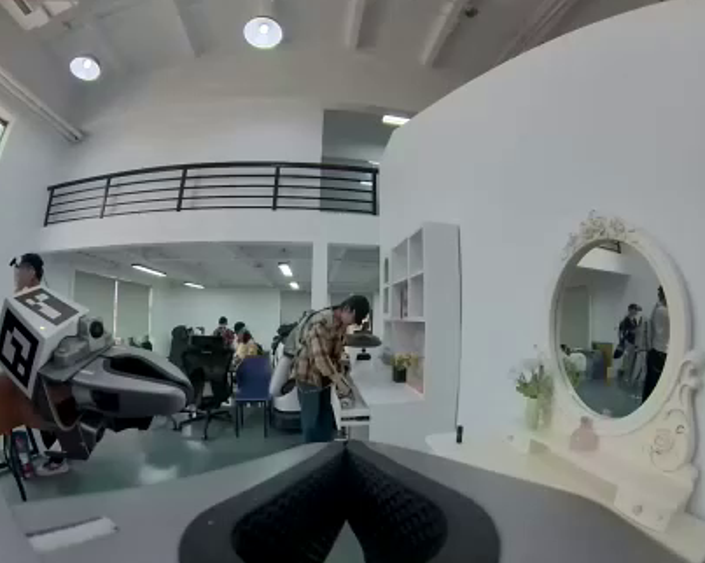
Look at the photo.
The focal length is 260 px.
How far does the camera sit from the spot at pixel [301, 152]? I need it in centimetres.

Around 404.7 centimetres

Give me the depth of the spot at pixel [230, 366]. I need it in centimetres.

Around 251.4 centimetres

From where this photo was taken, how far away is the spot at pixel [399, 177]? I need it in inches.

Around 120.1 inches

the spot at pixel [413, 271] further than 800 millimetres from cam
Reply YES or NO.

YES

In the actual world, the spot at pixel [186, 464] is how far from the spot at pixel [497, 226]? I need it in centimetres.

Around 288.4 centimetres

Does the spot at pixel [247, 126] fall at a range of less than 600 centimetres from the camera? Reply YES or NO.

YES

